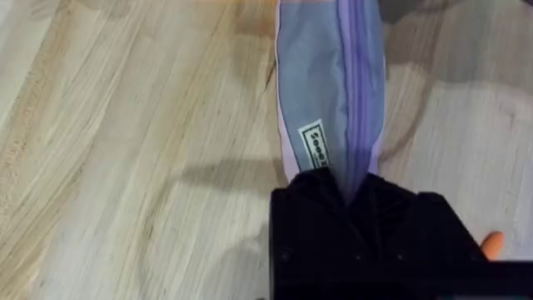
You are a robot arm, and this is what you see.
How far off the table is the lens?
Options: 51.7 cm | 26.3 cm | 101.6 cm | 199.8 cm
26.3 cm
